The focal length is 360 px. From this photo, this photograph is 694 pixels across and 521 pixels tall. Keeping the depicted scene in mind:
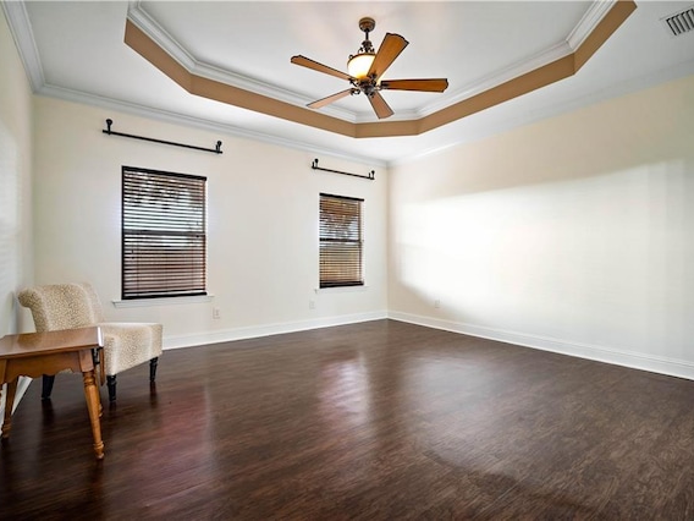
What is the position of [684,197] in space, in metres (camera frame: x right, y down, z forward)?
(3.01, -0.56, 3.14)

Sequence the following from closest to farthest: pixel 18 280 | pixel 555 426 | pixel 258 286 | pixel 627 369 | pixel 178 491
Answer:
1. pixel 178 491
2. pixel 555 426
3. pixel 18 280
4. pixel 627 369
5. pixel 258 286

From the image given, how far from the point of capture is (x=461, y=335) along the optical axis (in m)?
4.91

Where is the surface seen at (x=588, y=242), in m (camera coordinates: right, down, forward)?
(2.59, -0.19, 3.79)

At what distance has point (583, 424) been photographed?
2.28m

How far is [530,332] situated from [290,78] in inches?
158

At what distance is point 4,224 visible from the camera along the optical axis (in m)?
2.40

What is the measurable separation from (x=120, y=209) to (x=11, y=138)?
1356mm

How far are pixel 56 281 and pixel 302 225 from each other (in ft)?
9.32

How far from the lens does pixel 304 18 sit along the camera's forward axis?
2929mm

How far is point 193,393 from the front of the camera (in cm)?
288

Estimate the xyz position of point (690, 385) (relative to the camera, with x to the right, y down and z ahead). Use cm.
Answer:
(288, 105, 294)

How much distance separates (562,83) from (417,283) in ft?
10.8

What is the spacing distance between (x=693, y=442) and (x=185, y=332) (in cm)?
454

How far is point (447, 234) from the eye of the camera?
5.32 m

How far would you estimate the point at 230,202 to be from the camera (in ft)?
15.2

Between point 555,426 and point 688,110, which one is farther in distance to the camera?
point 688,110

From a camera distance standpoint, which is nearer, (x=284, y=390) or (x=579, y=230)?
(x=284, y=390)

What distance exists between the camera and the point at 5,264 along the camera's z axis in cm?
241

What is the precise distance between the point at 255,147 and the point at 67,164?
2.03 meters

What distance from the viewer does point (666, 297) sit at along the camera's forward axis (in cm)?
325

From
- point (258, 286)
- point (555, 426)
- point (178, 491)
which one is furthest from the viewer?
point (258, 286)

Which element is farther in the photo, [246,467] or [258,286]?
[258,286]
